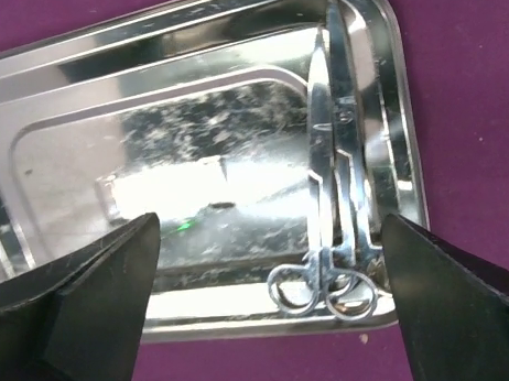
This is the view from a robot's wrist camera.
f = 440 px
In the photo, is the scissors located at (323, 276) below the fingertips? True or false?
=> true
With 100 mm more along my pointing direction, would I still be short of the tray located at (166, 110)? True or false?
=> false
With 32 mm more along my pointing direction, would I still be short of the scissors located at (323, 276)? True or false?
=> false
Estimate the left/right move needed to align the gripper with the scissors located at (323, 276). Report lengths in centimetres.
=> right: 2.6 cm
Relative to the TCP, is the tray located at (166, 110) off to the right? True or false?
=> false
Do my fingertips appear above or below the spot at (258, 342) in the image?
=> above
